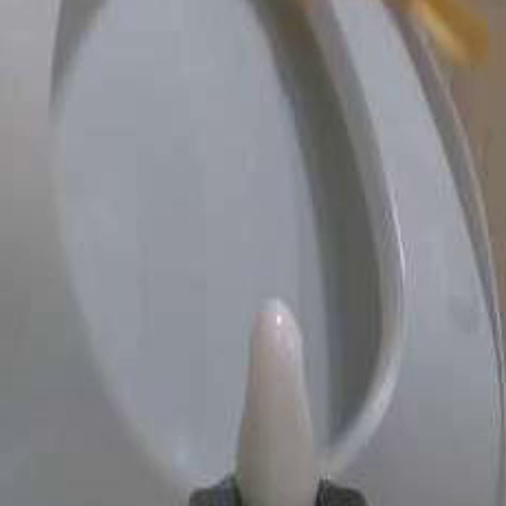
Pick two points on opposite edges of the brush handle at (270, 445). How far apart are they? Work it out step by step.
Real size ≈ 2.0 cm
Edges: (240, 445), (315, 445)
Apparent size = 315 - 240 = 75 px
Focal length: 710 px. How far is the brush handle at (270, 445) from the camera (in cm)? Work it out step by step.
Depth = focal length * real size / apparent size = 710 * 2.0 / 75 = 18.9 cm
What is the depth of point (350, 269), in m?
0.419
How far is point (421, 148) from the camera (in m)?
0.457
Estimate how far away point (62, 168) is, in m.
0.358
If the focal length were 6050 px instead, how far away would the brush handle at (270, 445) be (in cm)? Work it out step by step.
Depth = focal length * real size / apparent size = 6050 * 2.0 / 75 = 161.3 cm
